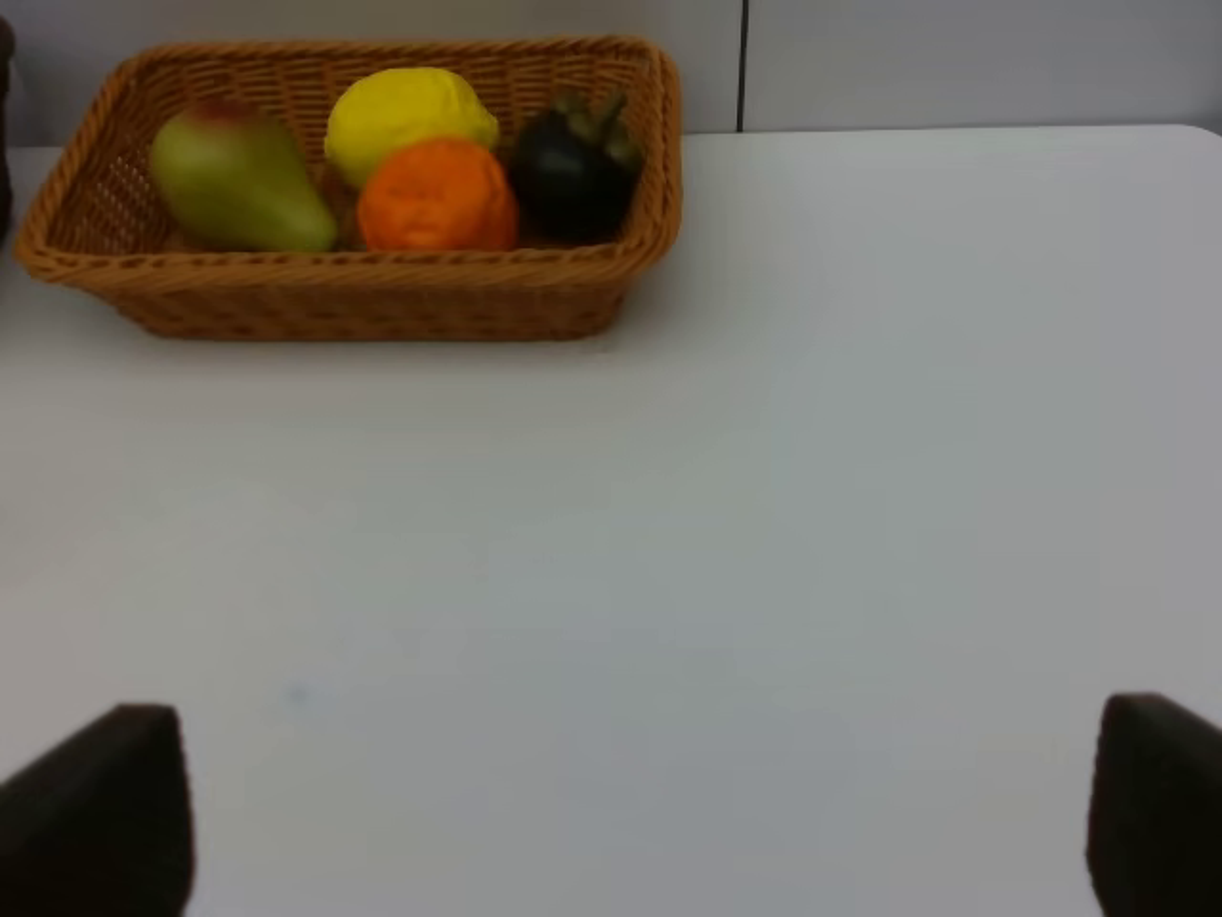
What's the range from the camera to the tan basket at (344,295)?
I'd say 51.9 cm.
